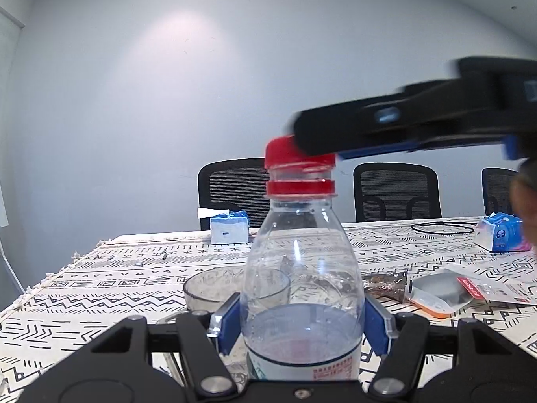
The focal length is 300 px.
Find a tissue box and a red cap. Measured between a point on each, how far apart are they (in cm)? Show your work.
Tissue box: pixel (229, 228), depth ≈ 76.5 cm
Red cap: pixel (286, 162), depth ≈ 11.6 cm
Difference in the image plane ≈ 18.6 cm
Depth difference = 76.5 − 11.6 = 64.9 cm
Total distance = √(difference in the image plane² + depth difference²) = √(18.6² + 64.9²) = 67.5 cm
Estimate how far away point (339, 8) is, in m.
1.941
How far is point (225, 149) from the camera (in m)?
1.877
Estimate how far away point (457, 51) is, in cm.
220.5
